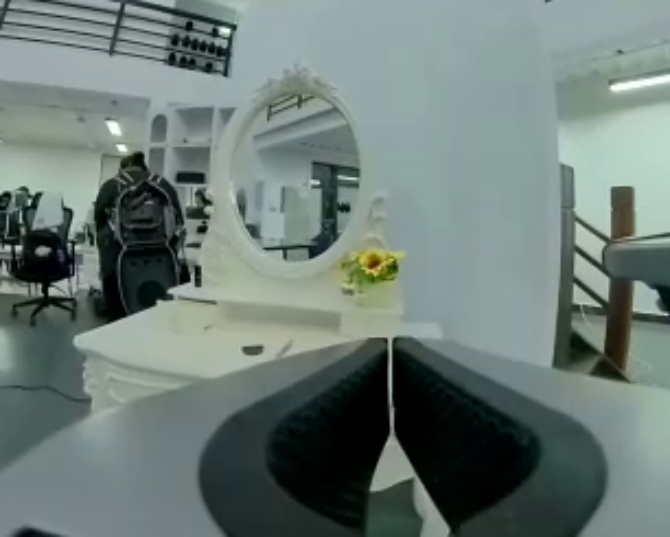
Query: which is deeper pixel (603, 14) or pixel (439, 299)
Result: I'd go with pixel (603, 14).
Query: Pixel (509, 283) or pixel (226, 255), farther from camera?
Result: Pixel (226, 255) is the more distant one.
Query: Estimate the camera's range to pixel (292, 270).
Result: Estimated at 43.5 in.
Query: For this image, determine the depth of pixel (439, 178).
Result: 43.6 in.
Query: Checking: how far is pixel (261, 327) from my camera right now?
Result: Pixel (261, 327) sits about 42.2 in away.
